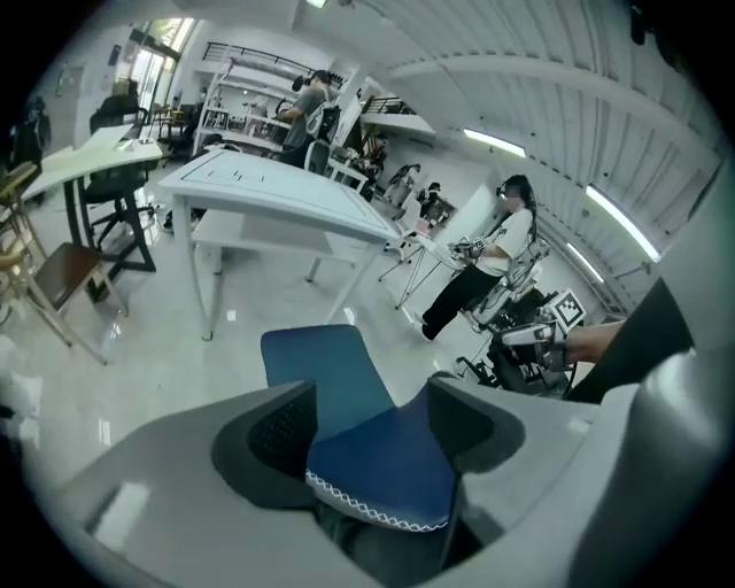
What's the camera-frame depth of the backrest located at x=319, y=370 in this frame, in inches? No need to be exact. About 21 in.
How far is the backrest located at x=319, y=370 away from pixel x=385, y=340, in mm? They're about 892 mm apart.
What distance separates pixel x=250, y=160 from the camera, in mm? Roughly 568 mm from the viewpoint.
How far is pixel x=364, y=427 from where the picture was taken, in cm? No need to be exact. 44 cm.
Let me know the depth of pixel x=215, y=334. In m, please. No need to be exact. 0.73 m or so.
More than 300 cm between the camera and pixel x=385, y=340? No.
